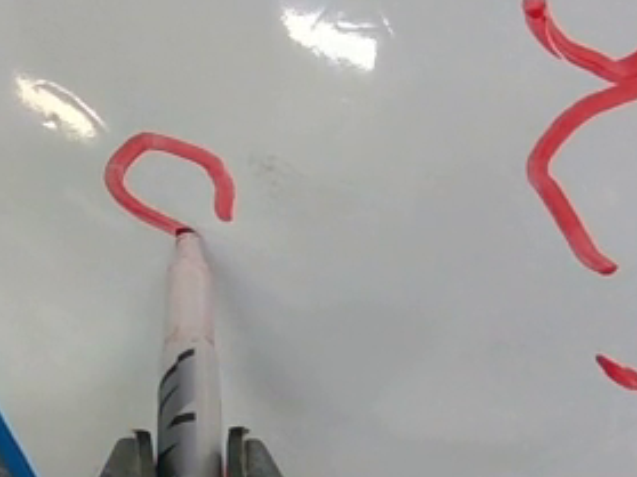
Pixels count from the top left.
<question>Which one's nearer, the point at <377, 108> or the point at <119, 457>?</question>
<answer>The point at <119, 457>.</answer>
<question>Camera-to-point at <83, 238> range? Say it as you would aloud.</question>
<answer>One hundred eighty-six millimetres.</answer>
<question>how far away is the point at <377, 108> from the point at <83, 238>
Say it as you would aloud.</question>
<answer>Sixty-one millimetres.</answer>
